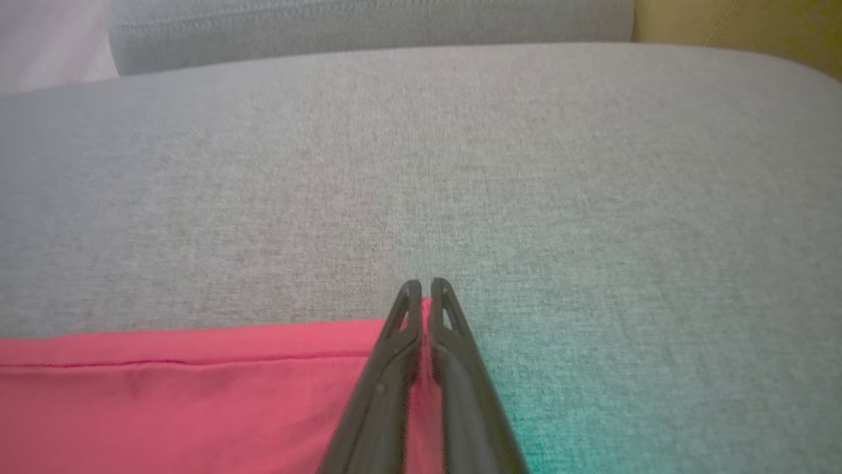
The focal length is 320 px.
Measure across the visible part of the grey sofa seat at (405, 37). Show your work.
Physical size ≈ 51.4 cm
Opposite edges: (110, 37), (629, 37)
Size in the image = 629 − 110 = 519 px
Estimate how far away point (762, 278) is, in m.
0.124
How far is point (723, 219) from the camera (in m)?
0.135
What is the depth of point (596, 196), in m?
0.139
